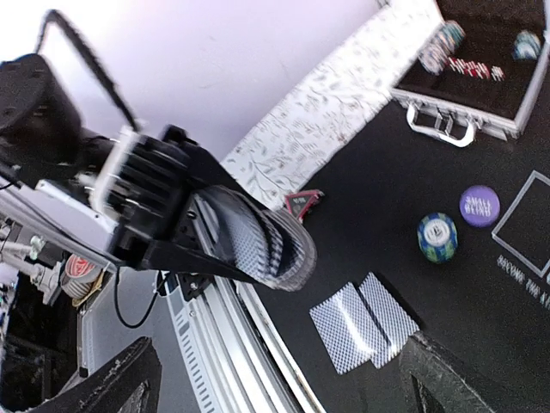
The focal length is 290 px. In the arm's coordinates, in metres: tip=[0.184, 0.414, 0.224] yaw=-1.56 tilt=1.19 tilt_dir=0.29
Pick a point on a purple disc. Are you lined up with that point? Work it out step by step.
Purple disc: pixel (479, 204)
Going straight down, the gripper lands at: (408, 370)
Offset right in the picture ~ 0.121 m
Offset up in the picture ~ 0.146 m
Picture right, in the arm's axes = (cos(yaw), sin(yaw)) = (cos(-1.56), sin(-1.56)) = (0.011, -1.000)
Picture up, in the arm's axes = (-sin(yaw), cos(yaw)) = (1.000, 0.011)
Move = offset right * picture right + offset up * picture up = 0.121 * (0.011, -1.000) + 0.146 * (1.000, 0.011) = (0.147, -0.119) m
Goal = tip + move = (0.184, 0.414) + (0.147, -0.119) = (0.331, 0.295) m
Length of the move = sqrt(0.147**2 + (-0.119)**2) = 0.189 m
Lined up (within 0.02 m)? 0.189 >= 0.02, so no
